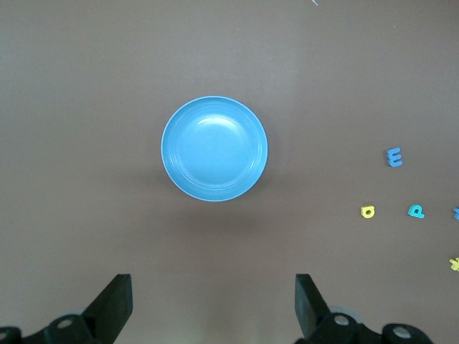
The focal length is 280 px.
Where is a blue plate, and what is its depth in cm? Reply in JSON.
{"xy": [214, 143], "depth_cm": 53.0}
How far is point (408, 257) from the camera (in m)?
0.60
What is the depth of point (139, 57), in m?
0.50
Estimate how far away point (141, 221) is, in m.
0.57
